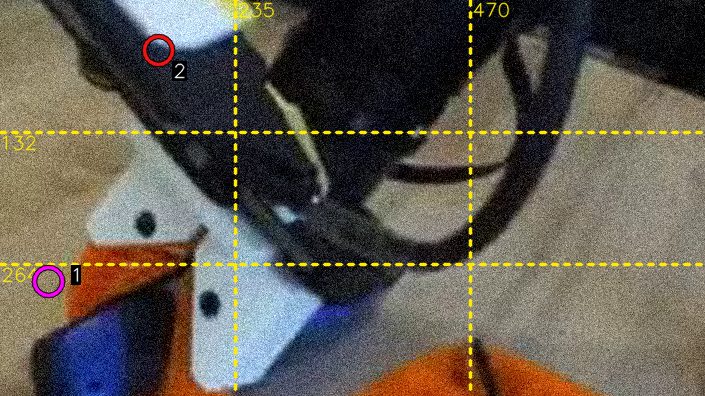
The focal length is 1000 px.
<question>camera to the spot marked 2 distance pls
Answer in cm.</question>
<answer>about 25.9 cm</answer>
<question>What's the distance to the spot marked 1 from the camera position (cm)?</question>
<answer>about 44.7 cm</answer>
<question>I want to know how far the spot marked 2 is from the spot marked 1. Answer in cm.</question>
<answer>about 22.2 cm</answer>
